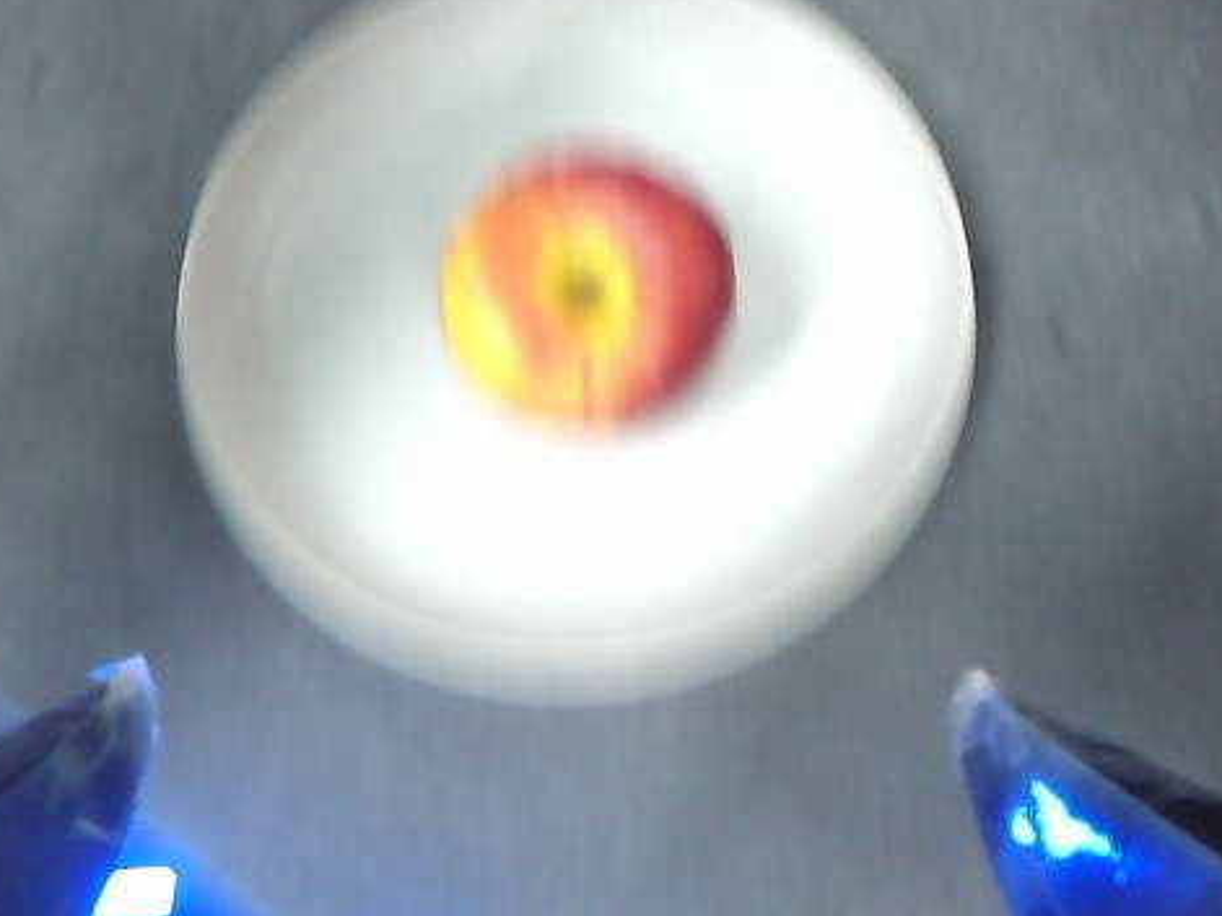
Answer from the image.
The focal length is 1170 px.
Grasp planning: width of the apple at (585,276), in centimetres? The apple at (585,276) measures 6.2cm across.
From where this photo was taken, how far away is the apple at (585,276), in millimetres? Along the camera's viewing axis, the apple at (585,276) is 255mm out.
